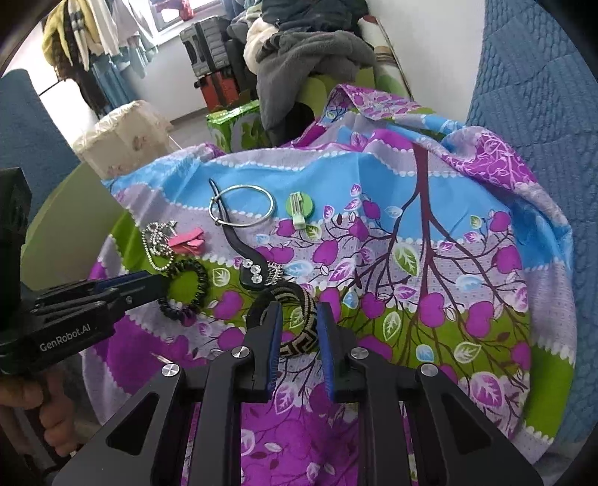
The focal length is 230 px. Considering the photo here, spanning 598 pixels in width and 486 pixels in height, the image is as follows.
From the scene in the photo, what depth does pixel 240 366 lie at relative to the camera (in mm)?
71

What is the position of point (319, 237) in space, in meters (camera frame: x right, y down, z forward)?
(0.018, -0.009, 0.182)

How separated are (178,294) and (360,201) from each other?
16.6 centimetres

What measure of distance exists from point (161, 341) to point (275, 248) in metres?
0.123

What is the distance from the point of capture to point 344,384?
0.218 feet

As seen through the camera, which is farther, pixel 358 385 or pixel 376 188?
pixel 376 188

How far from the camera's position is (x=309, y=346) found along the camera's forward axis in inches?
5.22

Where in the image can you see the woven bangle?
(299, 338)

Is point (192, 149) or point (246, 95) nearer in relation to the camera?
point (192, 149)

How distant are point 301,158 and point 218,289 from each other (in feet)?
0.563

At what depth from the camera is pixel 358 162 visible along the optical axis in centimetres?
18.6

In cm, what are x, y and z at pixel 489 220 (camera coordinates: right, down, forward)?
(14.6, -2.2, 12.7)

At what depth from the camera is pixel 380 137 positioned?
22.1 centimetres

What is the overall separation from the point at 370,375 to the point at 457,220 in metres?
0.155

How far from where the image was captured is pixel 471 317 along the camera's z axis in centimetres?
11.1

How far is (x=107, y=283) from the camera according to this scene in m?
0.129

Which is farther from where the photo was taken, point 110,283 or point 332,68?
point 332,68

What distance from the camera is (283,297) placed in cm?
15.5
